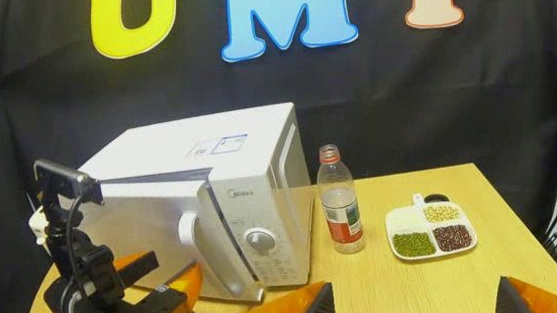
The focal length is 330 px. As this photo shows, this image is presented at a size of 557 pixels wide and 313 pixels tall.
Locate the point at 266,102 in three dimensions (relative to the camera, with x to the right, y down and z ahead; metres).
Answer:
(-0.035, -0.150, 0.809)

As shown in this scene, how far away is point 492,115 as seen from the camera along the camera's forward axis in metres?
0.726

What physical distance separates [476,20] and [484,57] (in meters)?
0.117

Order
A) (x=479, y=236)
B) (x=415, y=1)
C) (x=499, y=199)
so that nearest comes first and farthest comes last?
(x=479, y=236), (x=499, y=199), (x=415, y=1)

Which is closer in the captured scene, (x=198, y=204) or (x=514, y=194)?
(x=198, y=204)

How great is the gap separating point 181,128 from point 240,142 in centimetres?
19.5

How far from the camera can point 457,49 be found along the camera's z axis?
2.263 ft

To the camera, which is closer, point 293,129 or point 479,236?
point 479,236

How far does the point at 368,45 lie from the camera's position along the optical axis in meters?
0.726

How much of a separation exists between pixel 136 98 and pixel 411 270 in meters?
0.823

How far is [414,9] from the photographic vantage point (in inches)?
26.76

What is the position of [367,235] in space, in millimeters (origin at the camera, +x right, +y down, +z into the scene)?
(159, 170, 574)

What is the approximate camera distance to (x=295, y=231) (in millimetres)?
487

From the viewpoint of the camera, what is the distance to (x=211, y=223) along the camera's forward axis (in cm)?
41.4

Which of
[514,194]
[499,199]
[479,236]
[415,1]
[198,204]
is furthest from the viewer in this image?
[514,194]

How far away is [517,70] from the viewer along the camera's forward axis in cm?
66.5

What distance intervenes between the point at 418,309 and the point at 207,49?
0.773m

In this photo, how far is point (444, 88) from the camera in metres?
0.727

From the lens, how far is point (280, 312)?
0.397 ft

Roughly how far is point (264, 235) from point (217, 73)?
0.528 m

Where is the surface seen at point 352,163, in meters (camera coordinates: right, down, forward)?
(0.193, 0.020, 0.832)

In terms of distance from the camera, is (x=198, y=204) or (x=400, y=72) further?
(x=400, y=72)

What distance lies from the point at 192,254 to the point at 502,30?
895 mm
